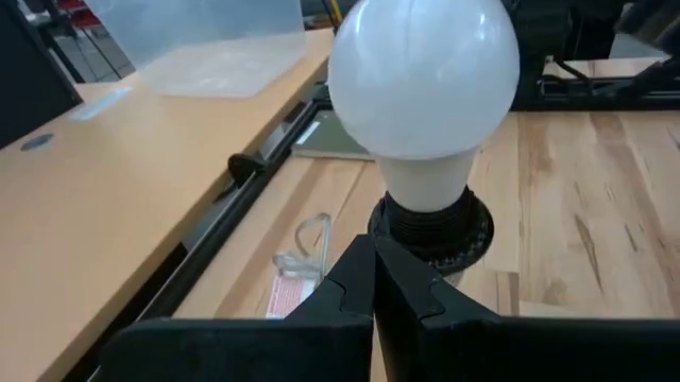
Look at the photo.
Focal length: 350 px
Q1. What's the length of the vector from the point at [141, 245] to the point at [559, 263]? (Unit: cm) Answer in JSON.
A1. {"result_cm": 50.6}

Q2. What's the length of the vector from the point at [526, 287] to the point at [243, 83]? (Unit: cm) Answer in JSON.
A2. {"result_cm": 67.5}

Q3. What's the length of the vector from the point at [312, 45] to the point at [96, 165]? (Unit: cm) Answer in JSON.
A3. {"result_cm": 61.9}

Q4. I want to know how far the point at [312, 45] is from the camera. (Unit: cm) Answer in JSON.
A4. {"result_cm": 97.2}

Q5. How far back from the lens is the point at [96, 165]? (Unit: cm) Answer in JSON.
A5. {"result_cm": 68.4}

Q6. Depth-wise, which is further back, the point at [526, 287] or the point at [243, 83]? Answer in JSON.
A6. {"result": "point at [243, 83]"}

